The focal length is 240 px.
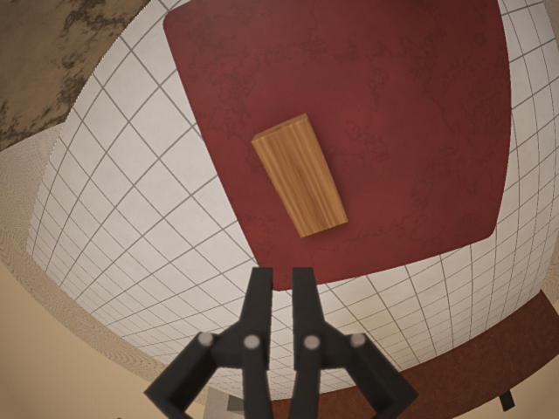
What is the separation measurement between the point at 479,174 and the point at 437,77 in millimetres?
126

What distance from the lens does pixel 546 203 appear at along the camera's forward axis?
0.21 metres

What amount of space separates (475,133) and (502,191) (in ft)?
0.34

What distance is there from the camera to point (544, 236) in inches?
9.70

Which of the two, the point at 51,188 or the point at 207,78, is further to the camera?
the point at 51,188

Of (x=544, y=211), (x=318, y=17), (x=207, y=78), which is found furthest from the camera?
(x=544, y=211)

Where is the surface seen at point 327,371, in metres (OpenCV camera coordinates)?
(0.115, 0.384, 0.467)

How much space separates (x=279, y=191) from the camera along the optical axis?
0.20m

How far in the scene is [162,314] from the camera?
36.4cm

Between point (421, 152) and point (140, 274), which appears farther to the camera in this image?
point (140, 274)

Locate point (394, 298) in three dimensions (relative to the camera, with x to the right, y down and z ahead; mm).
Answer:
(172, 133, 311)

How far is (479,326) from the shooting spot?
39.2cm

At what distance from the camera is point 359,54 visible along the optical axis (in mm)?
159

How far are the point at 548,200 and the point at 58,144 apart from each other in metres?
0.73

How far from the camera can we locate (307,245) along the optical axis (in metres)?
0.26

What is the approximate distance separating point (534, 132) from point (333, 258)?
323 millimetres

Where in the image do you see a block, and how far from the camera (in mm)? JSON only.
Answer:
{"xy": [300, 175], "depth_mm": 191}

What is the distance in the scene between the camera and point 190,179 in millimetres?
226
